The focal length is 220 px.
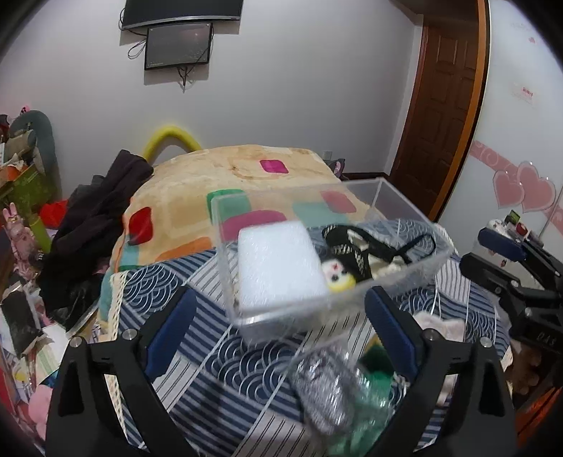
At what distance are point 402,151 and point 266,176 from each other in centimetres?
190.5

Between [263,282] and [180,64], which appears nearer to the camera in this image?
[263,282]

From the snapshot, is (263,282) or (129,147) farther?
(129,147)

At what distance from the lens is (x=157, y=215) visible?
0.465 metres

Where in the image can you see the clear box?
(406, 272)

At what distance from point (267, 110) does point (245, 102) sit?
170mm

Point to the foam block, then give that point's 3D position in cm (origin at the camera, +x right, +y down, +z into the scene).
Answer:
(281,262), at (0.0, 3.2, 20.8)

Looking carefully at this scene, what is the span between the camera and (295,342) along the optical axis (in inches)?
7.88

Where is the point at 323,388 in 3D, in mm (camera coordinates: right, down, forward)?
(33, 128, 139)

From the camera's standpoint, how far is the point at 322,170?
80.3 centimetres

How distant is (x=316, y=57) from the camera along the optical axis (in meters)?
1.208

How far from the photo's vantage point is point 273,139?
1.532m

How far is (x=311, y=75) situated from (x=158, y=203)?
142.6 cm

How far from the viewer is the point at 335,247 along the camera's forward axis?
23.2 centimetres

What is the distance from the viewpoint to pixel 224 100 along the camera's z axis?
1.209 metres

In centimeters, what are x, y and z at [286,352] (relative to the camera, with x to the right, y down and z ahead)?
(0.5, 12.2, 19.3)

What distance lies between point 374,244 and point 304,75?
1.515 meters

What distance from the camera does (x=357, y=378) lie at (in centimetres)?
14.6

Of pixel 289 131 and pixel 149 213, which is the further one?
pixel 289 131
